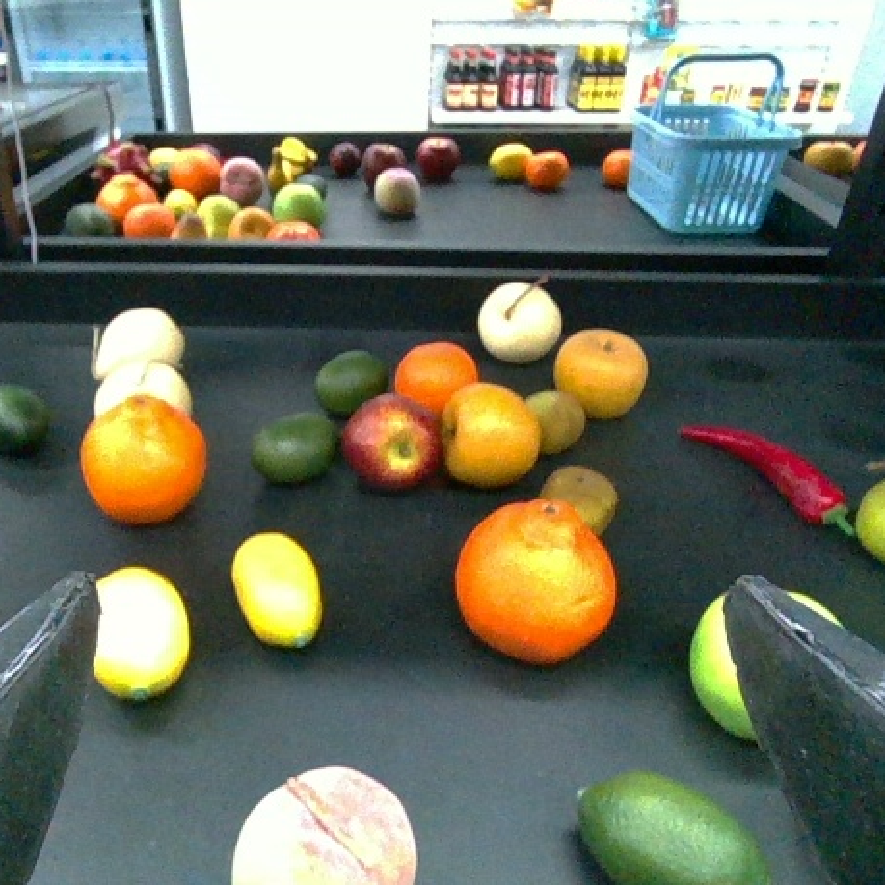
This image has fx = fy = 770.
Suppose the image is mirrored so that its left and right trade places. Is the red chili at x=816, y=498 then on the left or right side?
left
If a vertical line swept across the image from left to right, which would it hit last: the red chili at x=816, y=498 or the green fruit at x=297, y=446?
the red chili
